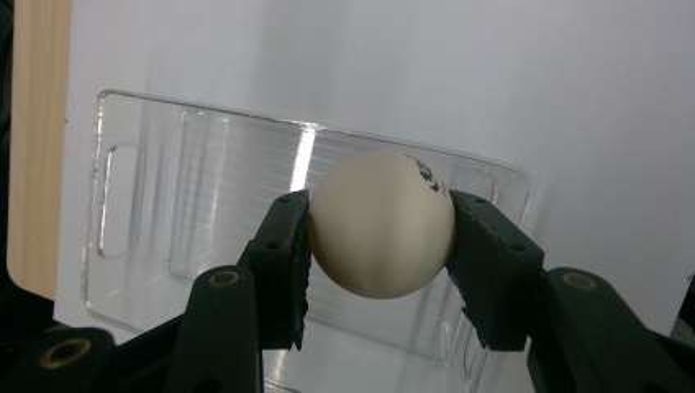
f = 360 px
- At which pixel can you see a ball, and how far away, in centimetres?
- (381, 223), 7.4cm
